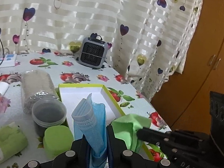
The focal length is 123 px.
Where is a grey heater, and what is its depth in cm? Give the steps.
Position in the image: (94, 54)
Endpoints: (81, 46), (106, 56)
Size in pixels = √((106 - 81)² + (56 - 46)²) = 27 px
True size ≈ 12.0 cm
Depth = focal length × true size / size in pixels = 123 × 12.0 / 27 = 54.7 cm
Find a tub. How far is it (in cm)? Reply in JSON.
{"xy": [49, 111], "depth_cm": 22.1}
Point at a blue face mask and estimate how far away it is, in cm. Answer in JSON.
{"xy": [91, 119], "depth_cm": 7.9}
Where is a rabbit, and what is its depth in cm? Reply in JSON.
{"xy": [1, 145], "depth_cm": 15.9}
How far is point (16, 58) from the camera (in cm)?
45.2
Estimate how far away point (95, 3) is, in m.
0.473
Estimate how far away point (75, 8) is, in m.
0.466
